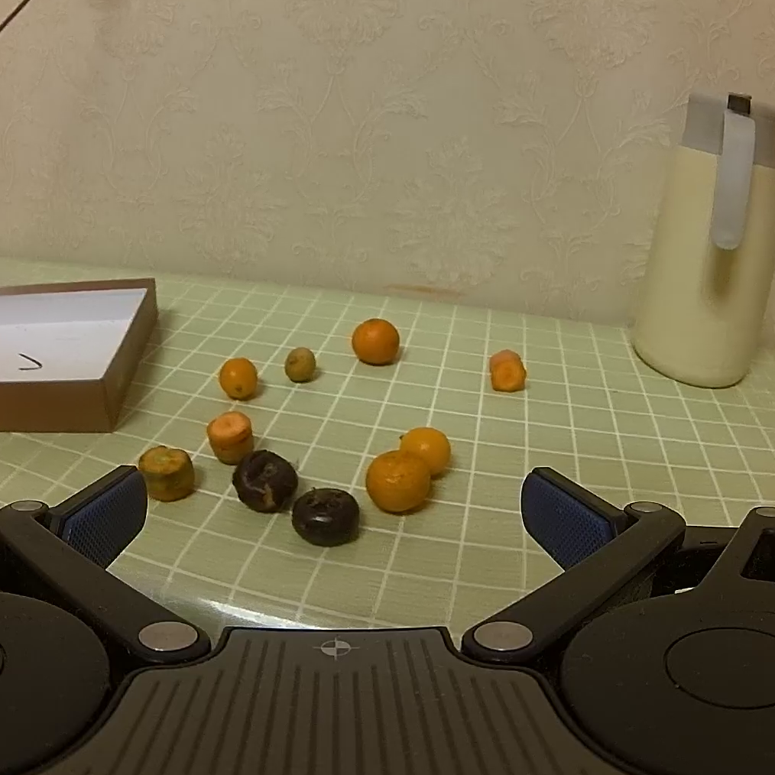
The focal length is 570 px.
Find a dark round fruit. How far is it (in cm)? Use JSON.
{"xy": [325, 514], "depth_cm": 31.4}
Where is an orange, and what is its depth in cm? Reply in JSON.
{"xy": [397, 476], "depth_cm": 33.3}
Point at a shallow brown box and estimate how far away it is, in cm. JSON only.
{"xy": [37, 359], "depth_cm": 50.7}
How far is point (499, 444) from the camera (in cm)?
40.7
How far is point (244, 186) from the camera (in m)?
0.667
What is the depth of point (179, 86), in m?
0.633
